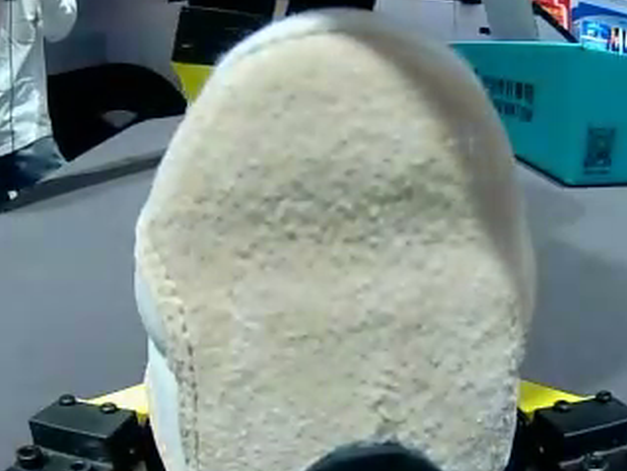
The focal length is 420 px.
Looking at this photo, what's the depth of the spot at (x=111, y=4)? 215.0 centimetres.
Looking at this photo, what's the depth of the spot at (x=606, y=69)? 30.3 centimetres.
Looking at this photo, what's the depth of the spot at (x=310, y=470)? 5.5 centimetres.
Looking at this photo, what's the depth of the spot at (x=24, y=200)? 40.9 centimetres.
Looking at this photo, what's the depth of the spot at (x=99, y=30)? 219.6 centimetres.
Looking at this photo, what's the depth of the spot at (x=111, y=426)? 7.0 centimetres.
